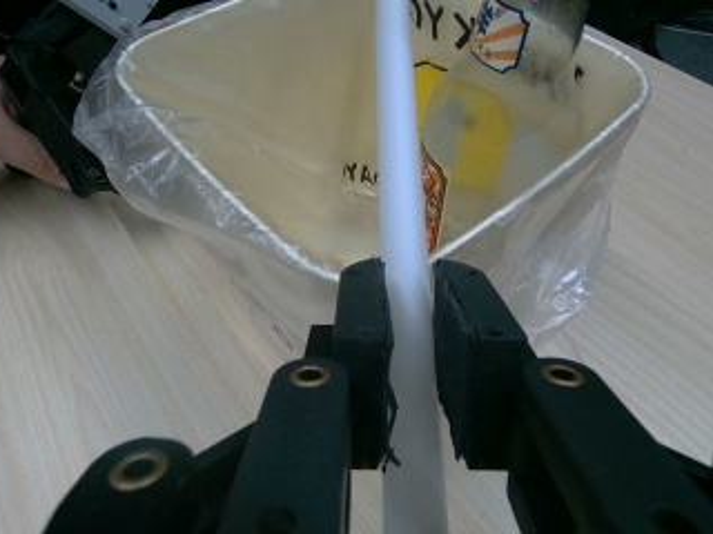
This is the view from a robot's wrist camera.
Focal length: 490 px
<question>How distant is the spot at pixel (687,67) from the stick at (397,134)?</question>
<answer>~1826 mm.</answer>
<question>Estimate the camera's range to the stick at (397,134).</question>
<answer>~145 mm.</answer>
<question>Which is closest to the camera between the spot at pixel (304,212) and the spot at pixel (504,408)?</question>
<answer>The spot at pixel (504,408).</answer>
<question>When you look at this photo, can you tell me which of the two, the spot at pixel (110,423) or the spot at pixel (687,67), is positioned farther away from the camera that took it?</question>
<answer>The spot at pixel (687,67).</answer>
<question>What's the camera depth reading for the spot at pixel (564,303)?</question>
<answer>~198 mm.</answer>
